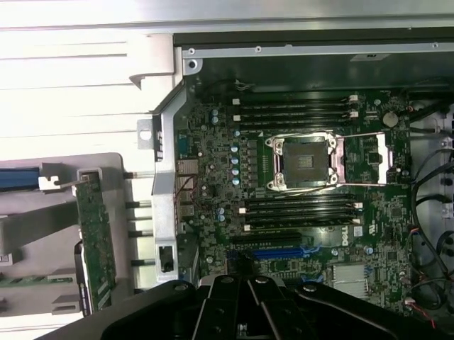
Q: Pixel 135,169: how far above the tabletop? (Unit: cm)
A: 0.0 cm
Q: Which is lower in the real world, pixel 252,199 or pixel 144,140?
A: Pixel 252,199
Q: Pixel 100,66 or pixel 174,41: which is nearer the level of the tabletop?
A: Pixel 100,66
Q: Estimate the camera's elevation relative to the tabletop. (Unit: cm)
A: 37.4 cm
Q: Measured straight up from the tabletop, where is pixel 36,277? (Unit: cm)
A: 1.8 cm
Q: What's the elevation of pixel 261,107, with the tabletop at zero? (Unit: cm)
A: 1.8 cm
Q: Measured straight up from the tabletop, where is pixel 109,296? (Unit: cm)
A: 4.5 cm
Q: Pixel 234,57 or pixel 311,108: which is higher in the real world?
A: Pixel 234,57
